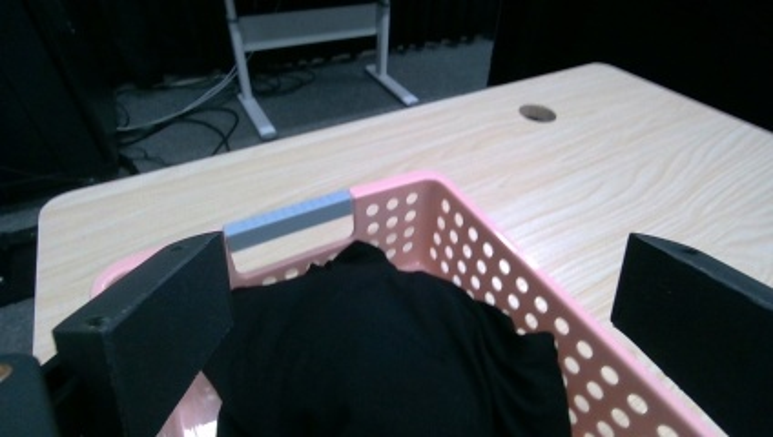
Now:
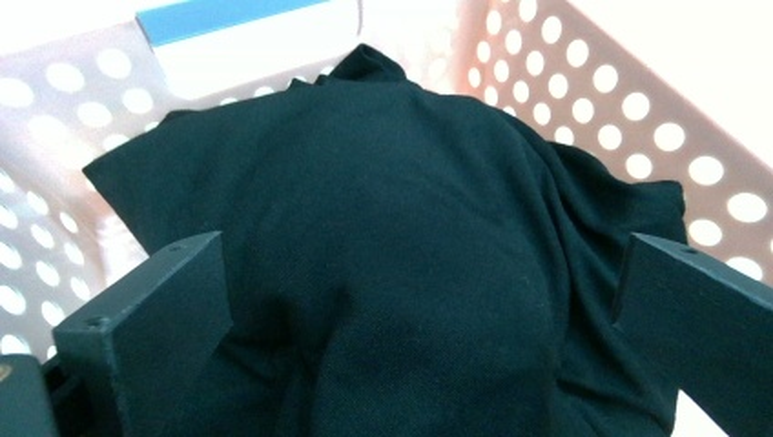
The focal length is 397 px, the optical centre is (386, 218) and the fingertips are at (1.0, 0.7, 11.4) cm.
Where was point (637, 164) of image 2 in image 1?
[530, 320]
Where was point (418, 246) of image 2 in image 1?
[389, 378]
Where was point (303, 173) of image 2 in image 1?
[319, 331]
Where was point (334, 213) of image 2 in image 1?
[338, 358]
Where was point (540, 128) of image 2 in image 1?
[476, 292]
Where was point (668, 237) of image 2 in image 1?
[547, 369]
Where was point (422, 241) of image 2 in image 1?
[392, 374]
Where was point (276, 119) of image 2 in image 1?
[301, 294]
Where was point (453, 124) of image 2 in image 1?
[413, 294]
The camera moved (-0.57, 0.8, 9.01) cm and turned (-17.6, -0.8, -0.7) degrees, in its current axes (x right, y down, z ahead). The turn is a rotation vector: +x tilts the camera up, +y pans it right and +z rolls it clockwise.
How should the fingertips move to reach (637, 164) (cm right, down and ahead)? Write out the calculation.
Same point in image 1: (530, 320)
Lens distortion: small
Without the rotation = (530, 320) rotated by (17.6, 0.8, 0.7) degrees = (531, 198)
Parallax in x = 531 - 637 = -106 px
Pixels from centre = 531 - 386 = 145 px
Depth = (focal length * move right - pixels from centre * move ahead) / parallax = (397 * (-0.57) - 145 * 9.01) / (-106) = (-226.29 - 1306.45) / (-106) = -1532.74 / (-106) = 14.5 cm
Right of the camera = (x - centre x) * depth / focal length = (637 - 386) * 14.5 / 397 = 9.2 cm
Down from the camera = (y - centre y) * depth / focal length = (164 - 218) * 14.5 / 397 = -2.0 cm
Offset = (right, down, depth) - fingertips = (9.2, -2.0, 14.5) - (1.0, 0.7, 11.4) = (8.2, -2.7, 3.1) cm
Between the fingers? no
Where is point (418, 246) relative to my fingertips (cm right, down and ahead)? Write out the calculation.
Same point in image 1: (389, 378)
Lens distortion: small
Without the rotation = (389, 378) rotated by (17.6, 0.8, 0.7) degrees = (393, 248)
Parallax in x = 393 - 418 = -25 px
Pixels from centre = 393 - 386 = 7 px
Depth = (focal length * move right - pixels from centre * move ahead) / parallax = (397 * (-0.57) - 7 * 9.01) / (-25) = (-226.29 - 63.07) / (-25) = -289.36 / (-25) = 11.6 cm
Right of the camera = (x - centre x) * depth / focal length = (418 - 386) * 11.6 / 397 = 0.9 cm
Down from the camera = (y - centre y) * depth / focal length = (246 - 218) * 11.6 / 397 = 0.8 cm
Offset = (right, down, depth) - fingertips = (0.9, 0.8, 11.6) - (1.0, 0.7, 11.4) = (-0.1, 0.1, 0.2) cm
Between the fingers? yes
